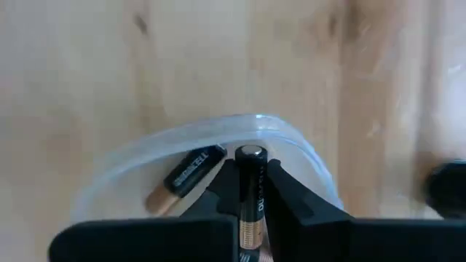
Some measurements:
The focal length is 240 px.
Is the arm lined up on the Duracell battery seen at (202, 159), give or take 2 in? yes
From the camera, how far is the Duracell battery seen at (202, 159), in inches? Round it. 5 in
